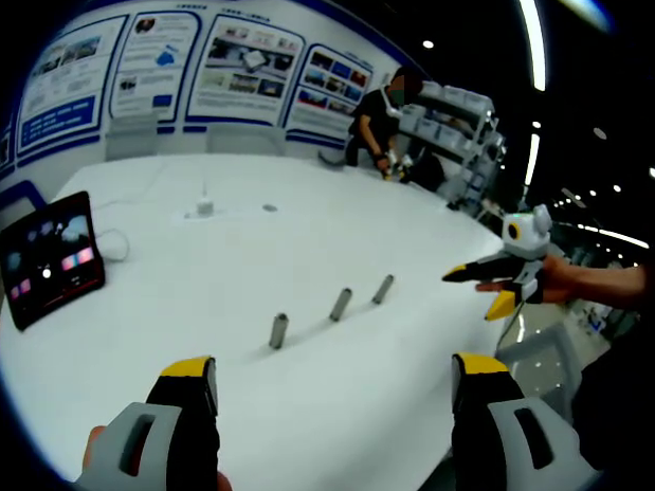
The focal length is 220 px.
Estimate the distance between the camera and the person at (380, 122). 137.3 cm
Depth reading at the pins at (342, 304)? 29.1 cm
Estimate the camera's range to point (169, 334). 20.2 cm
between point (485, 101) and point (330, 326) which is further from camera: point (485, 101)
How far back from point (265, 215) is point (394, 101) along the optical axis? 79.9 cm
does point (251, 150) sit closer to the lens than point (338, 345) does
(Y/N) N
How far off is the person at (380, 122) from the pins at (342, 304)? 147.7 cm
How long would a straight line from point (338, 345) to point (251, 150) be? 101.3 cm
